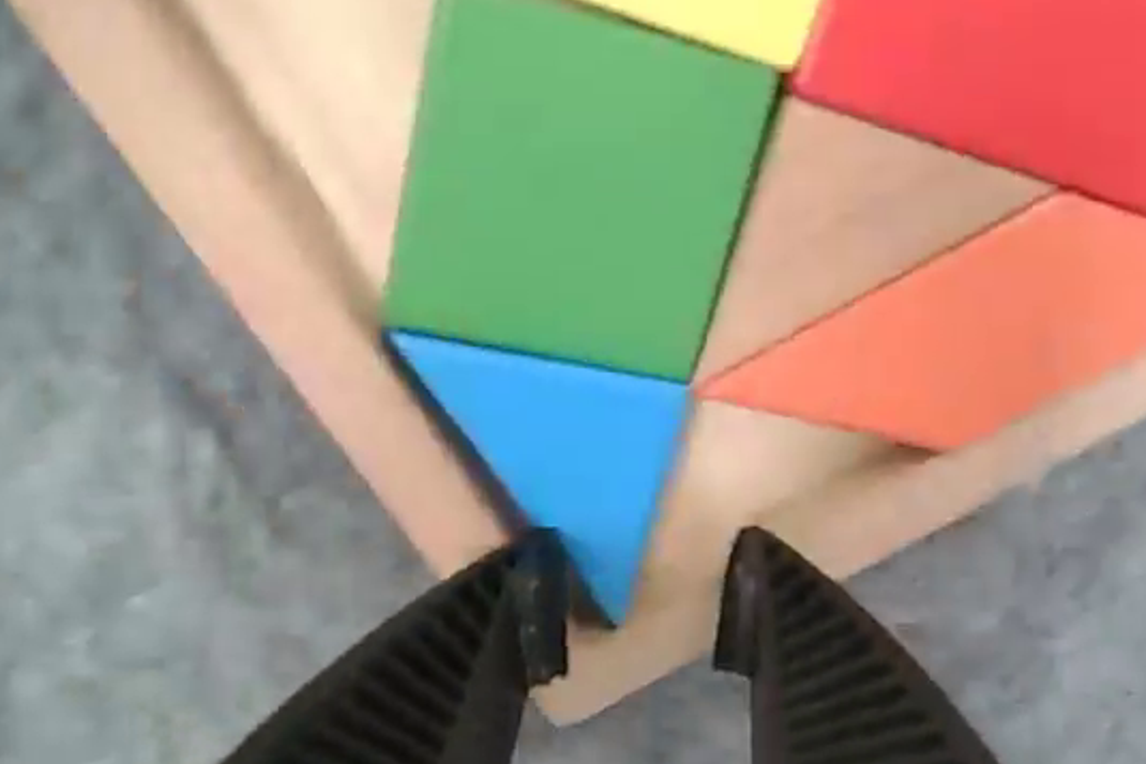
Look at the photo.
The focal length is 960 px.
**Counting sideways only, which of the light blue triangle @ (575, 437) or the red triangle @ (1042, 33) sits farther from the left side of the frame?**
The red triangle.

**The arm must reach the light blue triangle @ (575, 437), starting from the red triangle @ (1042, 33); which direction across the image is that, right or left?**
Left.

